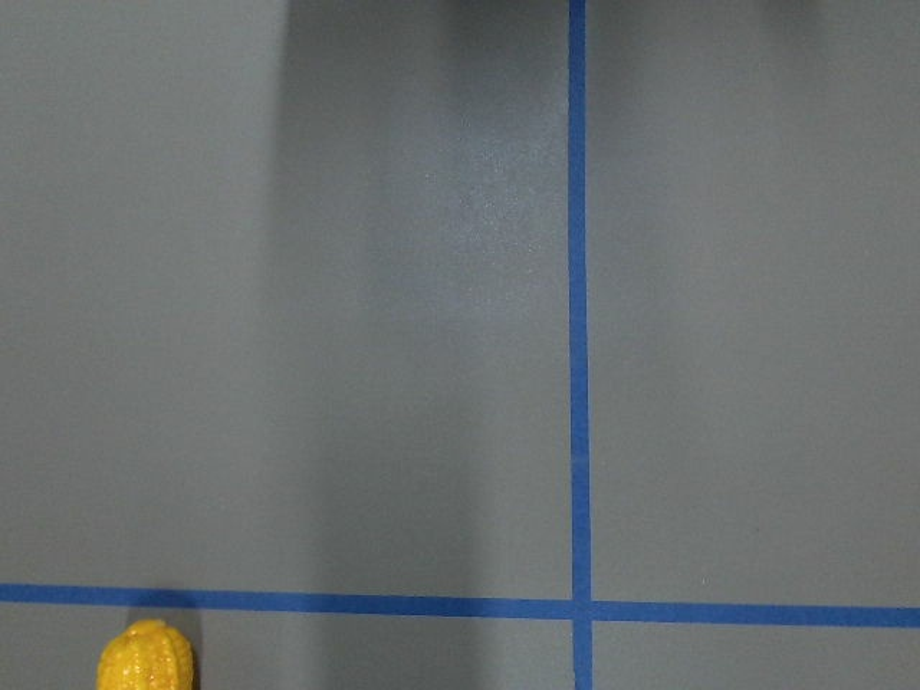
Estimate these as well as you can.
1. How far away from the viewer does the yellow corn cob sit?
33.9 centimetres.
